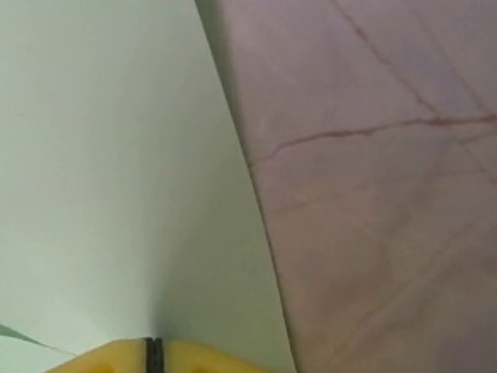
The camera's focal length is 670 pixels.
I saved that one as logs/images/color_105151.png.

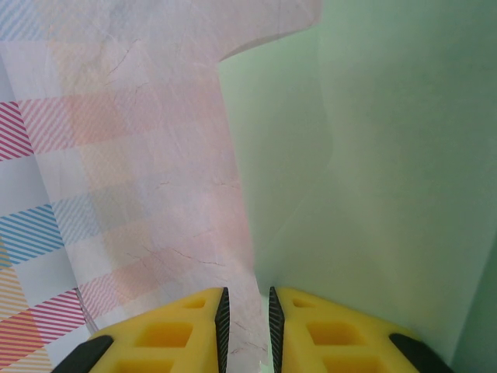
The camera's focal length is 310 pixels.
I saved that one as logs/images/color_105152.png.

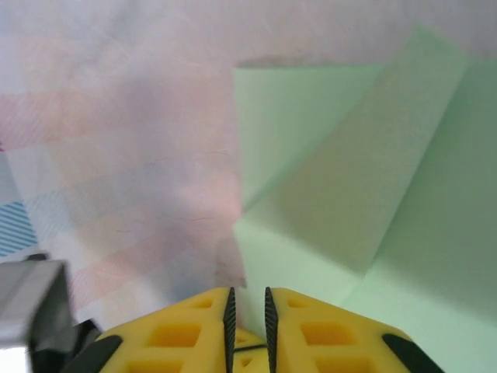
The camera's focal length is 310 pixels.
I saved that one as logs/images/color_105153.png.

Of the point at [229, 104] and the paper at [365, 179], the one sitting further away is the point at [229, 104].
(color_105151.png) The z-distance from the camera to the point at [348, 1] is 5.7 centimeters.
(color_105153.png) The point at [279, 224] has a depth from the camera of 12.3 centimeters.
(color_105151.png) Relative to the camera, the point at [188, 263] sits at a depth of 8.4 centimeters.
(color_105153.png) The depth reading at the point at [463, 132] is 7.3 centimeters.
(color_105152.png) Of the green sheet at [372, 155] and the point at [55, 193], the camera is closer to the green sheet at [372, 155].
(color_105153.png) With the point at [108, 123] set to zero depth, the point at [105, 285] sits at 12.1 centimeters.
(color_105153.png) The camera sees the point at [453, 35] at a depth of 6.8 centimeters.
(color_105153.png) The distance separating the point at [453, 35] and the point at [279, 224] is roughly 8.1 centimeters.
